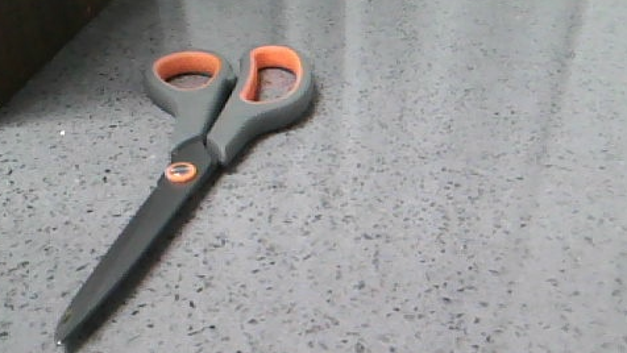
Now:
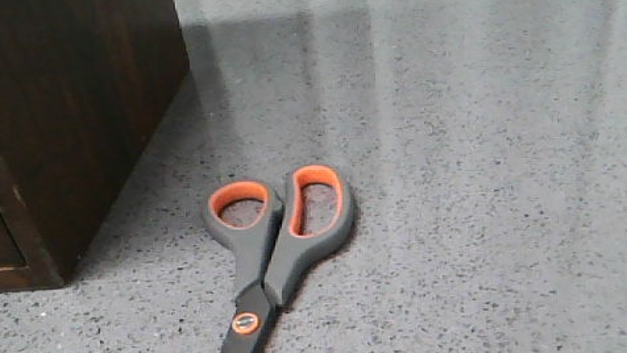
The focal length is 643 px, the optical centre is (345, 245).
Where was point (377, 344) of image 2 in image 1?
[326, 209]
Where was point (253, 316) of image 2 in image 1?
[190, 166]
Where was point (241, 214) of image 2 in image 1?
[188, 84]
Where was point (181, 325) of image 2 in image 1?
[106, 175]
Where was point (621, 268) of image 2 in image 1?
[592, 163]
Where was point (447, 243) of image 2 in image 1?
[411, 129]
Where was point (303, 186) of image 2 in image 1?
[260, 67]
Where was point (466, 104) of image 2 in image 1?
[442, 19]
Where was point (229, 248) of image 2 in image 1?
[171, 112]
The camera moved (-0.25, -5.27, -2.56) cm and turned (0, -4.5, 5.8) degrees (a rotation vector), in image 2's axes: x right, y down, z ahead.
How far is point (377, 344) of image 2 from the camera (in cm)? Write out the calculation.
Match in image 1: (326, 209)
Lens distortion: small
Without the rotation = (326, 209) rotated by (0, 4.5, -5.8) degrees = (373, 209)
Shift in y = 209 - 344 = -135 px
Pixels from centre = 209 - 245 = -36 px
Depth = (focal length × move down - pixels from centre × move ahead) / shift = (643 × (-5.27) - (-36) × (-2.56)) / (-135) = (-3388.61 - 92.16) / (-135) = -3480.77 / (-135) = 25.8 cm
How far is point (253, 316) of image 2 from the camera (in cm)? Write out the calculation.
Match in image 1: (190, 166)
Lens distortion: small
Without the rotation = (190, 166) rotated by (0, 4.5, -5.8) degrees = (235, 181)
Shift in y = 181 - 316 = -135 px
Pixels from centre = 181 - 245 = -64 px
Depth = (focal length × move down - pixels from centre × move ahead) / shift = (643 × (-5.27) - (-64) × (-2.56)) / (-135) = (-3388.61 - 163.84) / (-135) = -3552.45 / (-135) = 26.3 cm
